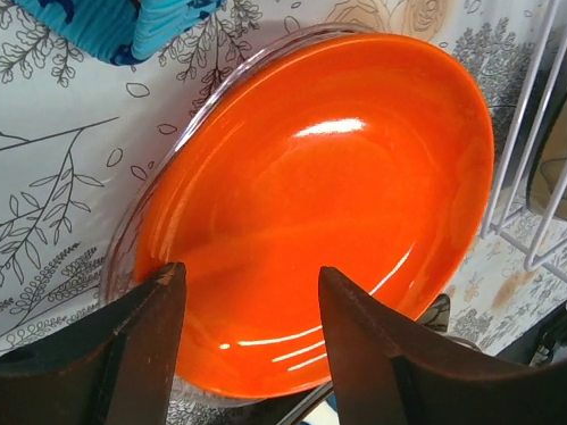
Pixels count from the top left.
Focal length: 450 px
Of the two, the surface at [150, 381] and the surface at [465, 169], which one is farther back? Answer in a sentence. Of the surface at [150, 381] and the surface at [465, 169], the one farther from the camera is the surface at [465, 169].
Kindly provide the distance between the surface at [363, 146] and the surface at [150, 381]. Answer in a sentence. The estimated distance from the surface at [150, 381] to the surface at [363, 146] is 115 mm.
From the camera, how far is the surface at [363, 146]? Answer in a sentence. The range from the camera to the surface at [363, 146] is 174 mm.
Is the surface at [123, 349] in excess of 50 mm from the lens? Yes.
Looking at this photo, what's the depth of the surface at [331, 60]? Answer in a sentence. In this image, the depth of the surface at [331, 60] is roughly 135 mm.
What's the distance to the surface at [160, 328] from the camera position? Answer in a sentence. Relative to the camera, the surface at [160, 328] sits at a depth of 112 mm.
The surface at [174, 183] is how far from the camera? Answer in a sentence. The camera is separated from the surface at [174, 183] by 130 mm.
